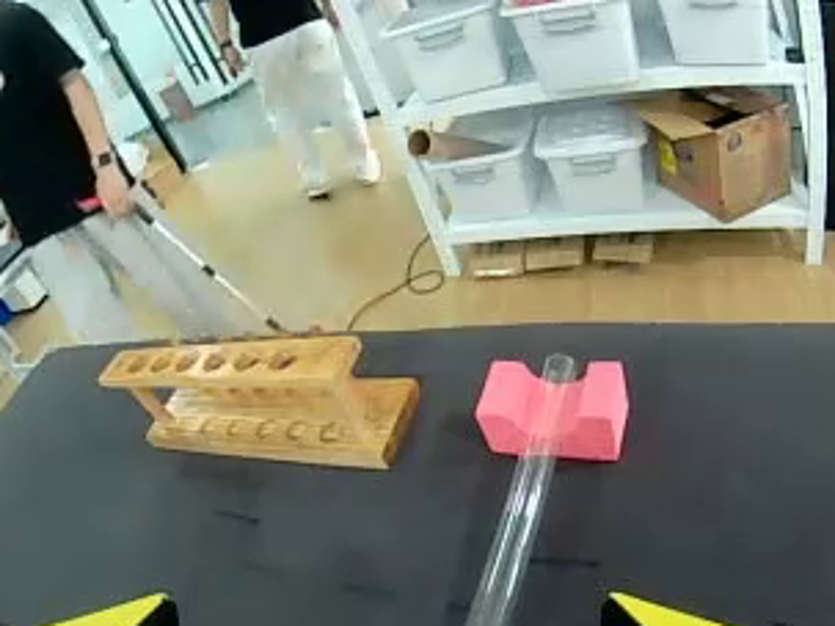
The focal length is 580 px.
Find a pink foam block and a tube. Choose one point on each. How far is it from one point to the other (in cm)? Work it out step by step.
Pink foam block: pixel (596, 406), depth ~ 29.7 cm
Tube: pixel (491, 605), depth ~ 27.1 cm
Gap in the image plane ~ 11.3 cm
Depth gap = 29.7 - 27.1 = 2.6 cm
Total distance = sqrt(gap in the image plane**2 + depth gap**2) = sqrt(11.3**2 + 2.6**2) = 11.6 cm
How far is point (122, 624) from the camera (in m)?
0.084
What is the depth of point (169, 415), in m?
0.470
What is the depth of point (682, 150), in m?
1.293
